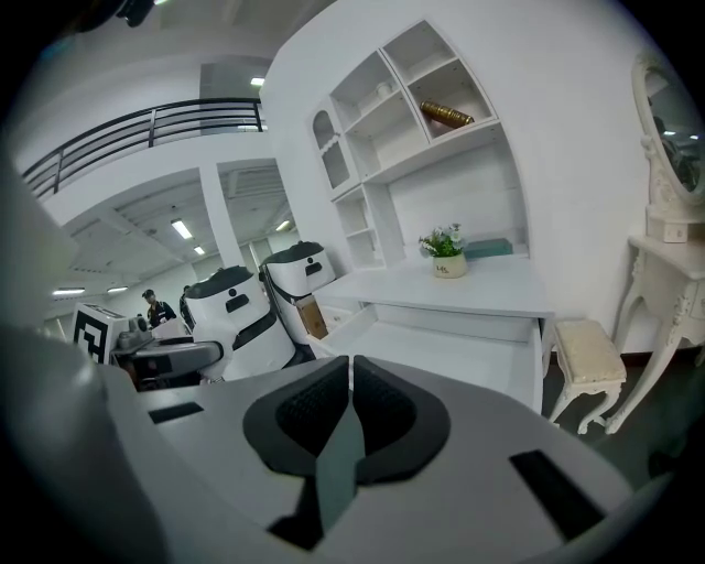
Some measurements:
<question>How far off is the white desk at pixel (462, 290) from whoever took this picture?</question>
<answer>44.1 centimetres</answer>
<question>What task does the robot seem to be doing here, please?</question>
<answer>Working at a desk with an open drawer</answer>
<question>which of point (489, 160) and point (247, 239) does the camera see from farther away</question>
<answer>point (247, 239)</answer>
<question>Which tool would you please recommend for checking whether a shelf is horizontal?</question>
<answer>A spirit level</answer>
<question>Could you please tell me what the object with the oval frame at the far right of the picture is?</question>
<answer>It is a mirror in an ornate pale frame.</answer>
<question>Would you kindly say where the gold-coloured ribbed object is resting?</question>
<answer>The gold-coloured ribbed object is resting on a white shelf above the desk.</answer>
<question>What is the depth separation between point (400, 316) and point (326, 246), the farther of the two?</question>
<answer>112.8 centimetres</answer>
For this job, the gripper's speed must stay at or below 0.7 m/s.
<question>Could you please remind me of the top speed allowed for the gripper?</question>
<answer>The gripper may move at no more than 0.7 m/s.</answer>
